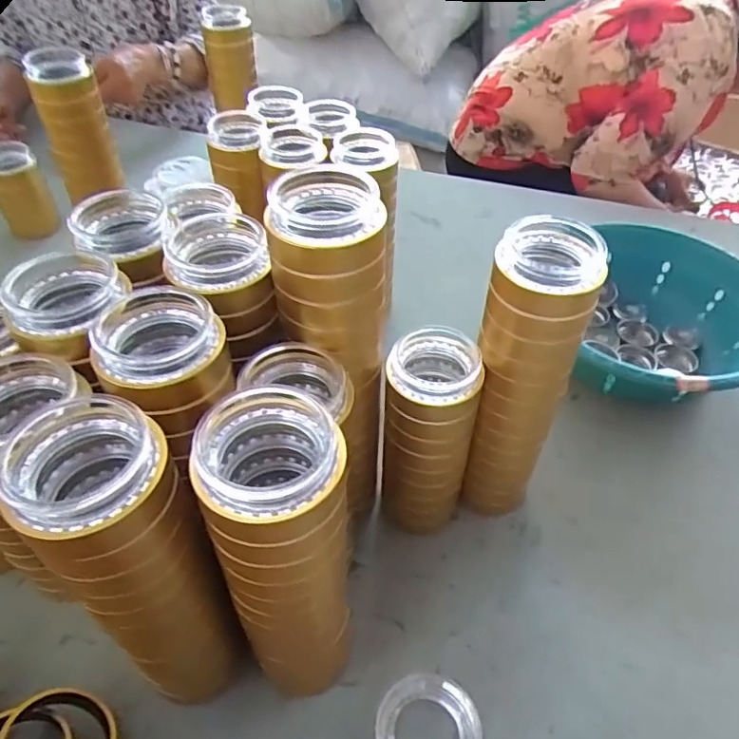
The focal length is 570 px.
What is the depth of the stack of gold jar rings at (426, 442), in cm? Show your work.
Edge pixels: (437, 326), (430, 533)
Actual size ≈ 16.7 cm
Apparent size = √((437 − 430)² + (533 − 326)²) = 207 px
Depth = focal length × actual size ÷ apparent size = 570 × 16.7 ÷ 207 = 46.0 cm
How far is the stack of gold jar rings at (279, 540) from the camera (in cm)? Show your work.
Edge pixels: (277, 386), (289, 695)
Actual size ≈ 18.0 cm
Apparent size = √((289 − 277)² + (695 − 386)²) = 309 px
Depth = focal length × actual size ÷ apparent size = 570 × 18.0 ÷ 309 = 33.2 cm
